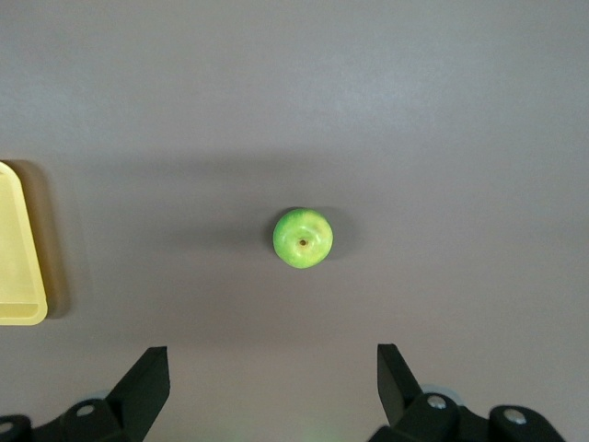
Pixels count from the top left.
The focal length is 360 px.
What's the distance to pixel x=202, y=192 from the camera position? I need it in m.
0.525 metres
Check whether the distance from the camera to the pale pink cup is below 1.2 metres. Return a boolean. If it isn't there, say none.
none
Find an apple and give the pixel. If it isn't there, say none.
x=303, y=238
